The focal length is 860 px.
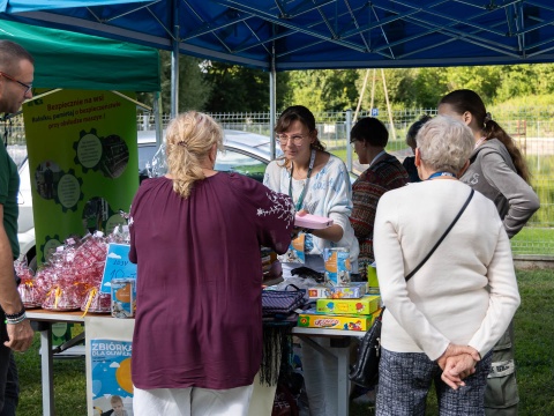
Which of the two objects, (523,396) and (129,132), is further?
(129,132)

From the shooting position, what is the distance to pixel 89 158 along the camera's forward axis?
19.6 ft

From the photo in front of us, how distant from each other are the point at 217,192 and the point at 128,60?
3160 mm

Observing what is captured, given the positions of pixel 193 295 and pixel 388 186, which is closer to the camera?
pixel 193 295

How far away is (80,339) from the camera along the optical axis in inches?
164

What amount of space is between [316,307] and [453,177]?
986 mm

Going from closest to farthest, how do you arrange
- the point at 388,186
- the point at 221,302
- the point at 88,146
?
the point at 221,302 < the point at 388,186 < the point at 88,146

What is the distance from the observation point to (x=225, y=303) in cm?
282

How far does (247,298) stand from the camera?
2.86 m

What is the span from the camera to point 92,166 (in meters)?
6.01

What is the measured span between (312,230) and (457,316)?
1101 mm

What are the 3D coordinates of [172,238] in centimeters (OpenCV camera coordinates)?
(-34, 10, 281)

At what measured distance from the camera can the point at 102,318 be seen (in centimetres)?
360

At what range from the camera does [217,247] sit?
2.79 meters

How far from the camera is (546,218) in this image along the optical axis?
11070 millimetres

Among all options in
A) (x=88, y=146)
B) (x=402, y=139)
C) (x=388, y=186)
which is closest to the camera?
(x=388, y=186)

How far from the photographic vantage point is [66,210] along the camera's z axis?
584cm

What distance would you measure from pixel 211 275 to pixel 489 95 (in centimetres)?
3087

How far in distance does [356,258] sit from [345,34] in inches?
97.4

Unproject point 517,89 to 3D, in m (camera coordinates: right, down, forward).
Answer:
(8.38, -4.12, 30.15)

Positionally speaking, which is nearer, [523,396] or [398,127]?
[523,396]

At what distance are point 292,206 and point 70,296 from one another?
1.23m

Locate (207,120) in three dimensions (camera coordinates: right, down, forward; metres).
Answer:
(-0.24, -0.30, 2.92)
